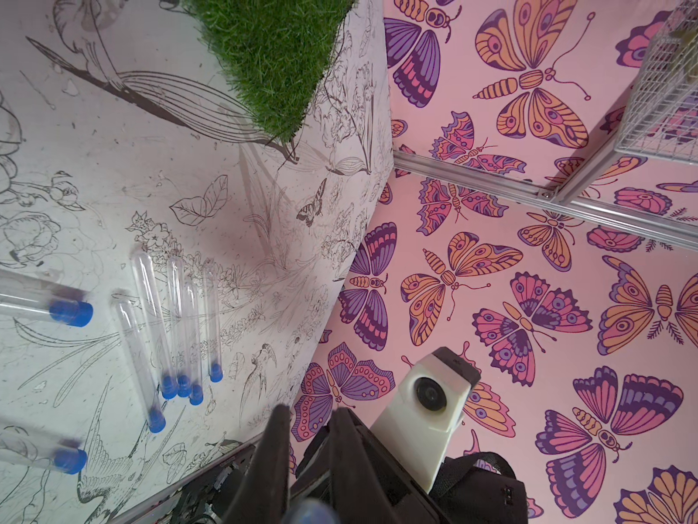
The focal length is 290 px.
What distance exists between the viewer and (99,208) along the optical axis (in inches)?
6.83

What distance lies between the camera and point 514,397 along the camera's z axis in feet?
2.29

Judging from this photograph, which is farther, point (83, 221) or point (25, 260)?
point (83, 221)

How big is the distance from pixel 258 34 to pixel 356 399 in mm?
735

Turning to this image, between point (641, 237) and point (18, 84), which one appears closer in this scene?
point (18, 84)

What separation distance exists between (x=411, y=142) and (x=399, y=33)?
0.966 feet

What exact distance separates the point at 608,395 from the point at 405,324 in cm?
40.6

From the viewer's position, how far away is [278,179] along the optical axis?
1.151ft

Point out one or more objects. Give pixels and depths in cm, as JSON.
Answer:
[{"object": "table", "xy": [133, 136], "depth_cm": 17.9}]

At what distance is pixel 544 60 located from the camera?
1.660ft

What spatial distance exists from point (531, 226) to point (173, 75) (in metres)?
0.81

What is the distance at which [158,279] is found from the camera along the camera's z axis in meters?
0.23

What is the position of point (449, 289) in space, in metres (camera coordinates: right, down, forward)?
(0.242, 0.063, 0.776)

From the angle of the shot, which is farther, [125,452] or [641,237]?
[641,237]

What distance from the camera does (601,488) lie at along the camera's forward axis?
25.30 inches

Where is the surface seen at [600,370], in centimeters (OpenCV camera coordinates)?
(51.1, 20.8, 68.5)

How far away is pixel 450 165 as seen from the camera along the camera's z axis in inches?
32.32

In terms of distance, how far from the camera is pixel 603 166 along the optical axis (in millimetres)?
604
